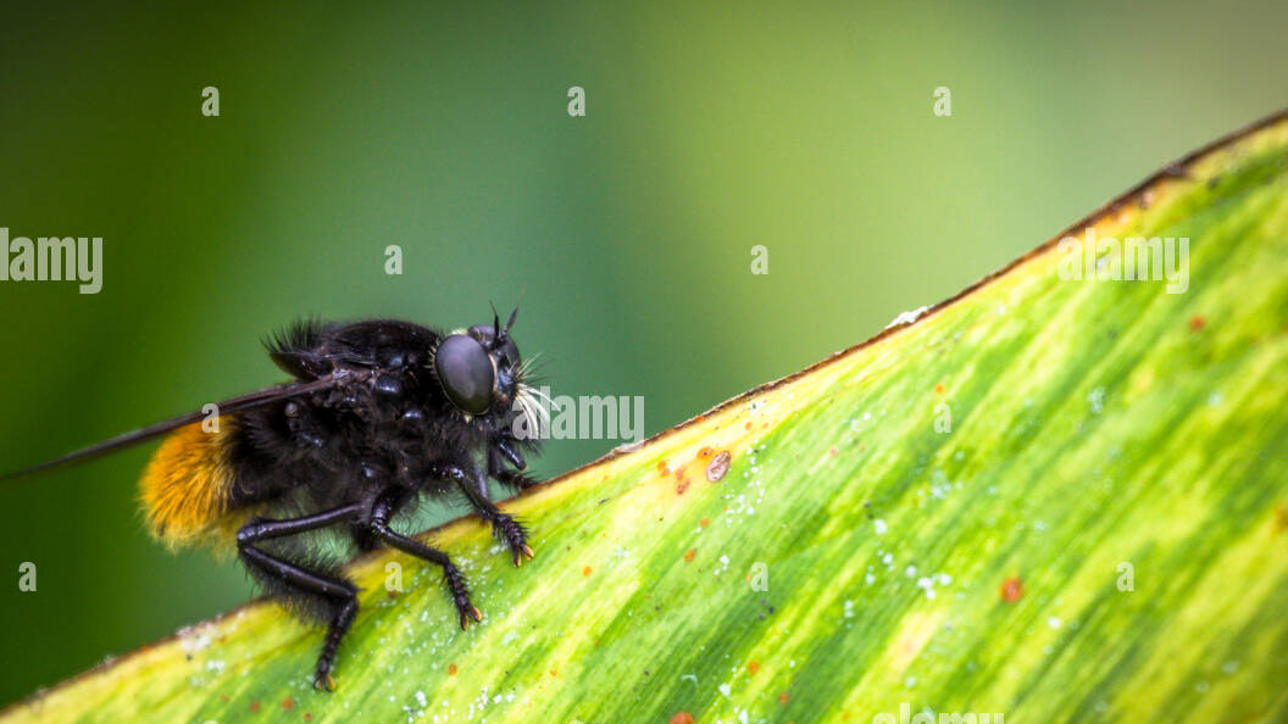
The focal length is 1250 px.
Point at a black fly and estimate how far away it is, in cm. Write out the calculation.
Location: (347, 458)
Edge pixels: (23, 473), (537, 401)
Size in the image = √((537 - 23)² + (473 - 401)²) = 519 px
Real size ≈ 2.2 cm
Distance = focal length · real size / size in the image = 1250 · 2.2 / 519 = 5.3 cm
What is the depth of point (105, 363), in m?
0.051
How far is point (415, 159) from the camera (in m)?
0.054
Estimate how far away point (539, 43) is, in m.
0.053
